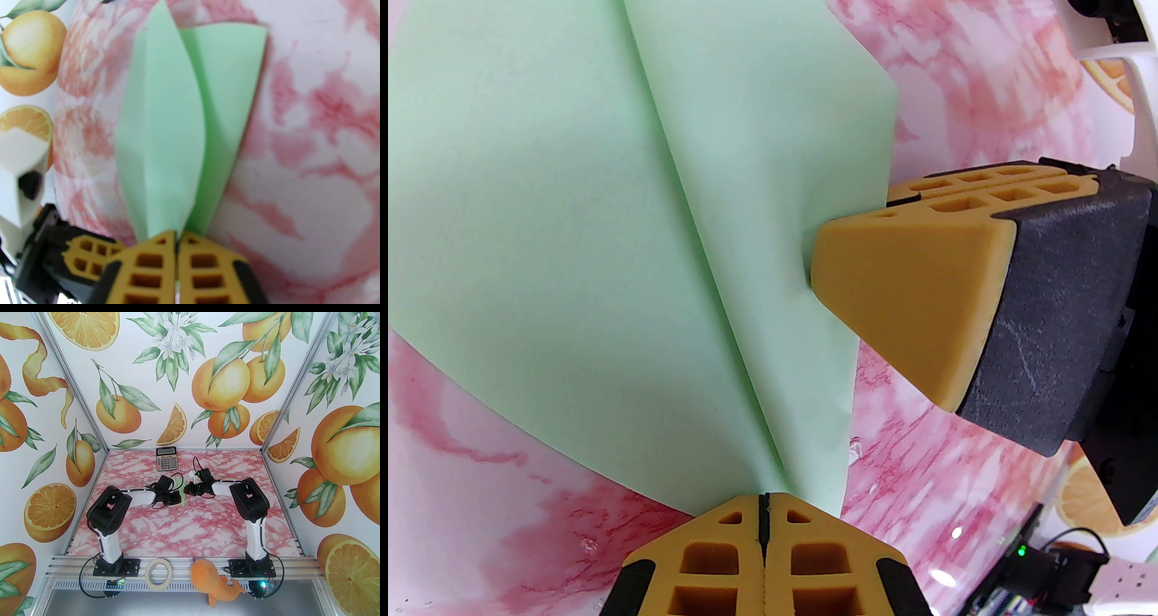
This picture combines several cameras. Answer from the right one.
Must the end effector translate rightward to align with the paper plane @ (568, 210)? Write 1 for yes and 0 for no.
0
